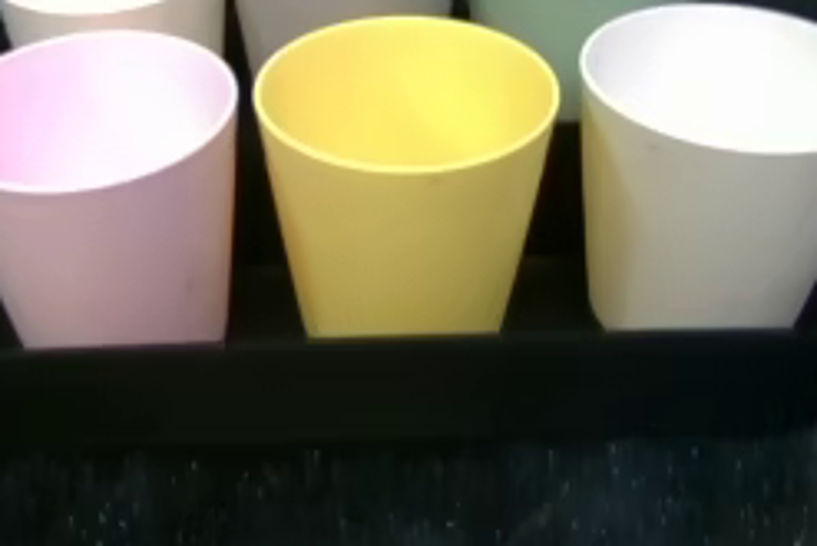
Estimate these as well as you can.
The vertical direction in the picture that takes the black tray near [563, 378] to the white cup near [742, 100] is up.
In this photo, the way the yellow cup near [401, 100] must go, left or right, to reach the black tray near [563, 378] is right.
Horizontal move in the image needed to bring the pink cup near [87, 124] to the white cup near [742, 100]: right.
